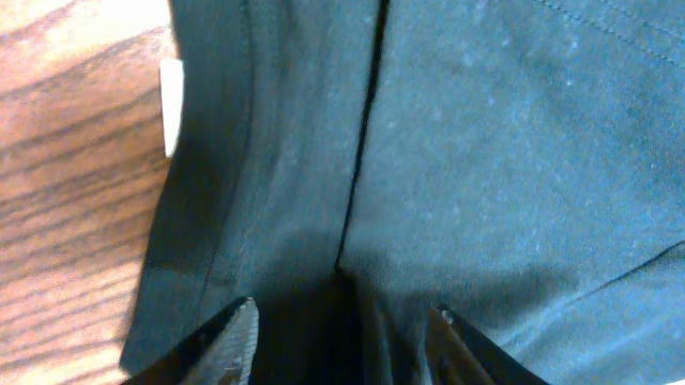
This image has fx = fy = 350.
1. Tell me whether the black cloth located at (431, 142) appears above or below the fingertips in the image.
Above.
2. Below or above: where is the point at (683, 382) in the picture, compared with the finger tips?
Below.
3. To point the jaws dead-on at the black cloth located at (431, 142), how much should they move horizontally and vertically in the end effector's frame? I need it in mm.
32 millimeters right and 34 millimeters up.
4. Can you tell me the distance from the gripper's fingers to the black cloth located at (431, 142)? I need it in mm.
About 67 millimeters.
